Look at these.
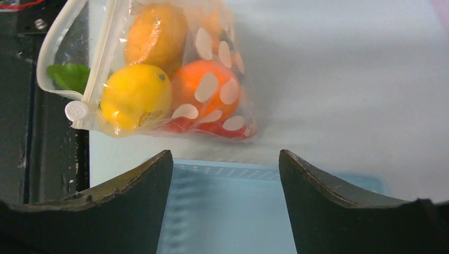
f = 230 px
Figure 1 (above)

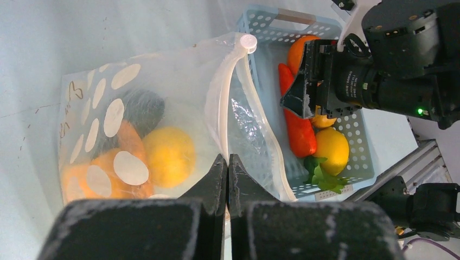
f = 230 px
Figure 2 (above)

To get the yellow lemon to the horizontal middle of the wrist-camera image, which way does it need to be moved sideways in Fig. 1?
Right
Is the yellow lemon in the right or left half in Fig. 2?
Right
